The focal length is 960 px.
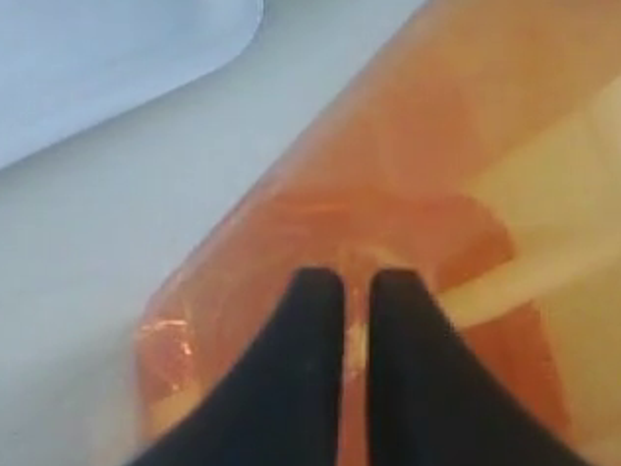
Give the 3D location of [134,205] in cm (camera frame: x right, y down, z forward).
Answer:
(-5.0, -0.8, 28.1)

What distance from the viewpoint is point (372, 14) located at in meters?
0.337

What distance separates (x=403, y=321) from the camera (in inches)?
3.93

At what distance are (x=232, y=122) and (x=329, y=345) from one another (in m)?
0.212

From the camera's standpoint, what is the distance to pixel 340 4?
13.14 inches

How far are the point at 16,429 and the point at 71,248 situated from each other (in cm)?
4.8

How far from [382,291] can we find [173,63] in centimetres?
20.6

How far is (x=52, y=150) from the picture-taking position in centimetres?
27.8

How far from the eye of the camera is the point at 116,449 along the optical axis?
0.256m

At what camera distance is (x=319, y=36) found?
325 mm

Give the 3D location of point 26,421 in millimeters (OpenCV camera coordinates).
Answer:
(-69, 45, 251)

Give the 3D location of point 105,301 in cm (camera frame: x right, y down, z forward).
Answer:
(-5.5, 1.8, 26.8)

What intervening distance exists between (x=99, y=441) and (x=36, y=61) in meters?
0.110

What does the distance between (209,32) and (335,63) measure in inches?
1.73

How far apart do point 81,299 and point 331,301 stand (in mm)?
171

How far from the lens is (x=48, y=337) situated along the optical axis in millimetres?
260

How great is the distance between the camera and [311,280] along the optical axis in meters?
0.115

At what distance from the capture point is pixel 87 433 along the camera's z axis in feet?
0.836
